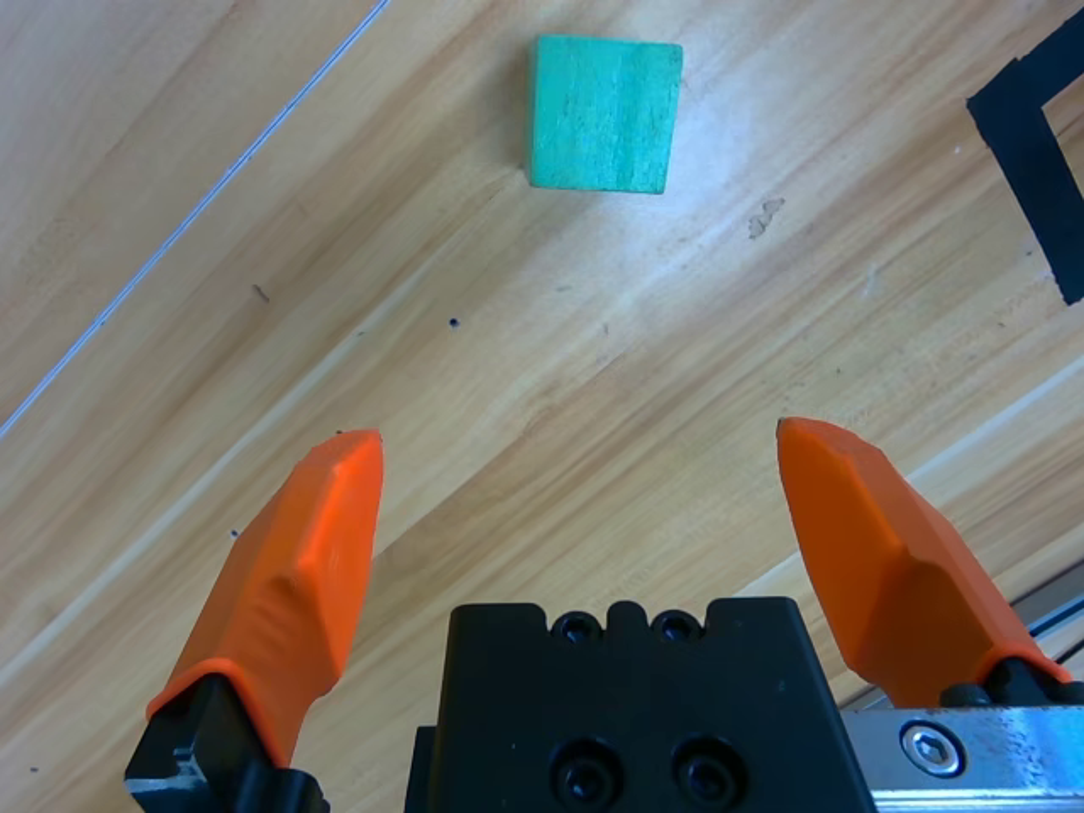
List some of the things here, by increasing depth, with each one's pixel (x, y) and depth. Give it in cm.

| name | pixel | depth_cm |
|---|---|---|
| green wooden cube | [603, 112] | 18.7 |
| black tape | [1008, 114] | 23.7 |

